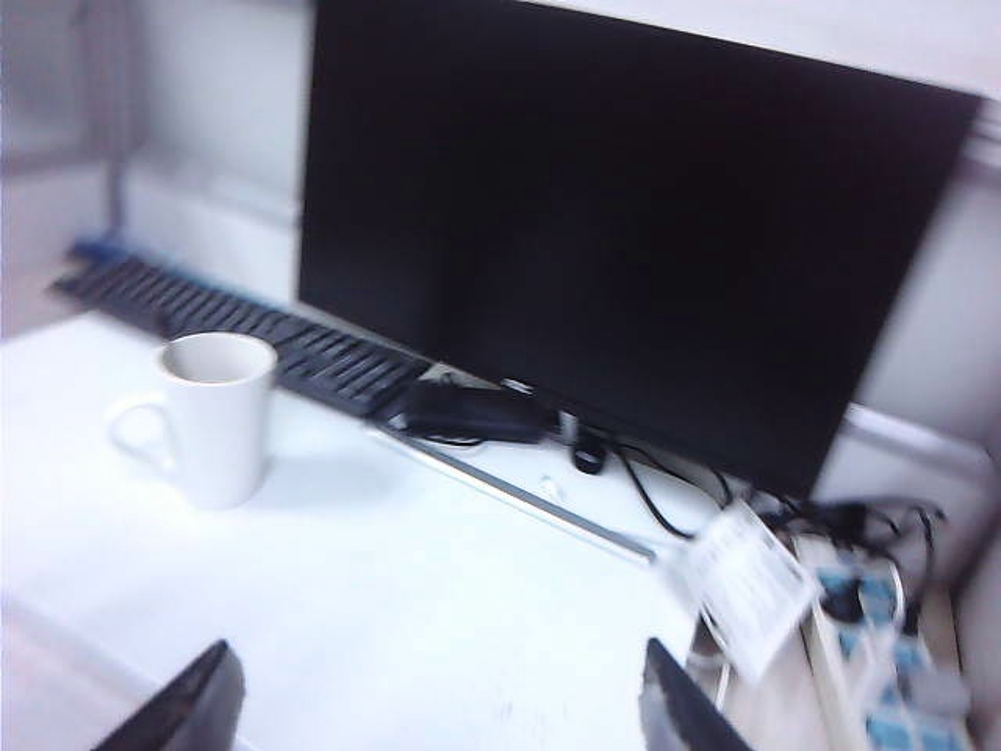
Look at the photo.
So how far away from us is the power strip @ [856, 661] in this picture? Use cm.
56.7

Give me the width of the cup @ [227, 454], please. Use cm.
10.3

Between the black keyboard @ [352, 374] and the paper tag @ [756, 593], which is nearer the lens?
paper tag

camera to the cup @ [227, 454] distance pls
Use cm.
55.3

